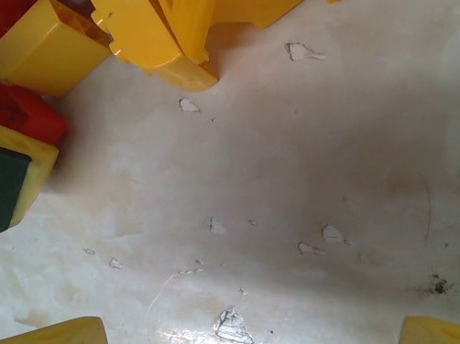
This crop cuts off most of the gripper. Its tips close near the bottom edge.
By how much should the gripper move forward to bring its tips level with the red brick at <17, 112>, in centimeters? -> About 8.9cm, forward only.
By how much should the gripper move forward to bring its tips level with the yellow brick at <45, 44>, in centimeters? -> About 9.1cm, forward only.
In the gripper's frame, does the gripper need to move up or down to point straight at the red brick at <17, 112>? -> Shift up.
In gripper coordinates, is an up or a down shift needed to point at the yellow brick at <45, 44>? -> It's up in the gripper's frame.
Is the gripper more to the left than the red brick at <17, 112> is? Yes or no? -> no
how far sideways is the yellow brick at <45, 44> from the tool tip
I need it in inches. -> About 3.3in left, I think.
